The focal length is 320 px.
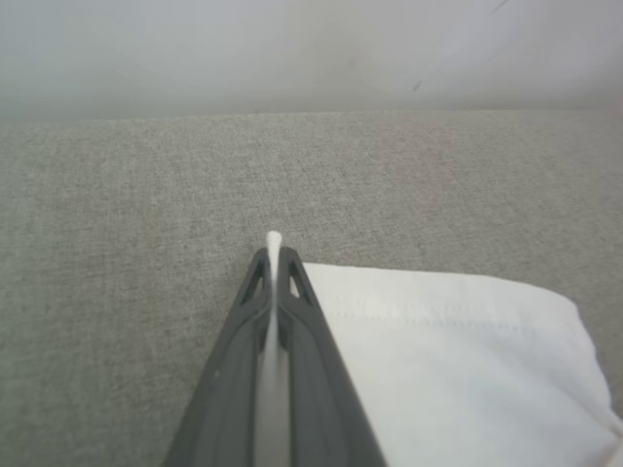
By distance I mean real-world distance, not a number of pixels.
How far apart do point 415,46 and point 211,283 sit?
0.274m

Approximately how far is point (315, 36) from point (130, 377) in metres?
0.246

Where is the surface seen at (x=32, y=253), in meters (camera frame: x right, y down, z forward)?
(-0.083, 0.006, 0.084)

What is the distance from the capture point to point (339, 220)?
0.403ft

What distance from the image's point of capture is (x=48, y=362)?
71mm

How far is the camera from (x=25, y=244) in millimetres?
85

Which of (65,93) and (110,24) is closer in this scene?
(110,24)

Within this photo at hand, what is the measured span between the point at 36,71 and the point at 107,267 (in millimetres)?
192

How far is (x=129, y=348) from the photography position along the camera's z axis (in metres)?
0.078

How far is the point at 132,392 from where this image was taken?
0.073m

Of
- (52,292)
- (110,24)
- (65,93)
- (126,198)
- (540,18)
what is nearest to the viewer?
(52,292)

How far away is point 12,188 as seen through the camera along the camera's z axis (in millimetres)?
95

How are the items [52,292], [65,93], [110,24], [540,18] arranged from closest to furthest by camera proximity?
[52,292], [110,24], [65,93], [540,18]

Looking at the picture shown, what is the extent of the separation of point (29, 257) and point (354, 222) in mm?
108

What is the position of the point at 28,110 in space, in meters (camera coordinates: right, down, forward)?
(-0.206, -0.090, 0.201)

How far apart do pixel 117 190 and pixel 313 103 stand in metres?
0.225

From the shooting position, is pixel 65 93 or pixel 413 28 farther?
pixel 413 28

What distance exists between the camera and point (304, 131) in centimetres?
14.9

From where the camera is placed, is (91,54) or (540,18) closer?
(91,54)

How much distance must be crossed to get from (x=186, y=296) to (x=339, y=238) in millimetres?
57

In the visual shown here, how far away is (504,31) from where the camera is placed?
28.9 cm

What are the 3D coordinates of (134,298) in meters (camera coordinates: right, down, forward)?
(-0.050, 0.019, 0.085)

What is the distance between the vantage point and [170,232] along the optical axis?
0.099 m
